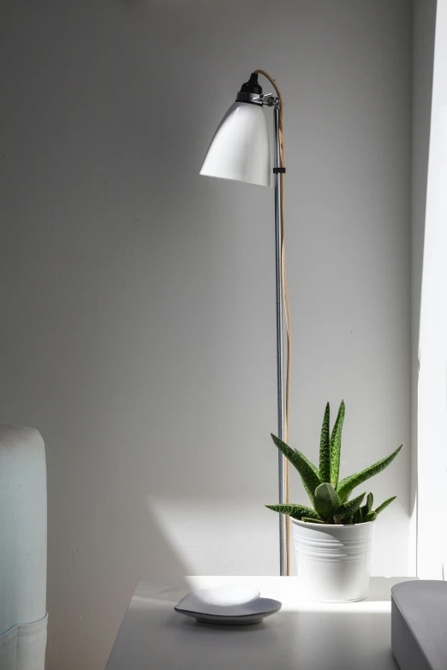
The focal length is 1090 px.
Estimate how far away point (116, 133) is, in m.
2.047
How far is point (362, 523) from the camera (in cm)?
155.2
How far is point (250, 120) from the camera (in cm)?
178.9
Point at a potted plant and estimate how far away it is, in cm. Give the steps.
Position in the image: (332, 520)
Edges: (327, 404), (336, 601)
Size in the image = sqrt((336 - 327)^2 + (601 - 404)^2) = 197 px
Actual size ≈ 28.2 cm
Distance = focal length * actual size / size in the image = 1090 * 28.2 / 197 = 156.0 cm
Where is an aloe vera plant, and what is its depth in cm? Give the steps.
Position in the image: (329, 481)
Edges: (325, 407), (348, 524)
Size in the image = sqrt((348 - 325)^2 + (524 - 407)^2) = 119 px
Actual size ≈ 17.4 cm
Distance = focal length * actual size / size in the image = 1090 * 17.4 / 119 = 159.4 cm
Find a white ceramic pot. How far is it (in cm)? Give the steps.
Position in the image: (333, 560)
Edges: (313, 524), (354, 601)
Size in the image = sqrt((354 - 313)^2 + (601 - 524)^2) = 87 px
Actual size ≈ 12.4 cm
Distance = focal length * actual size / size in the image = 1090 * 12.4 / 87 = 155.4 cm
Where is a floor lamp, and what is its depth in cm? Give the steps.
Position in the image: (259, 169)
Edges: (252, 74), (286, 573)
Size in the image = sqrt((286 - 252)^2 + (573 - 74)^2) = 500 px
Actual size ≈ 83.3 cm
Distance = focal length * actual size / size in the image = 1090 * 83.3 / 500 = 181.6 cm
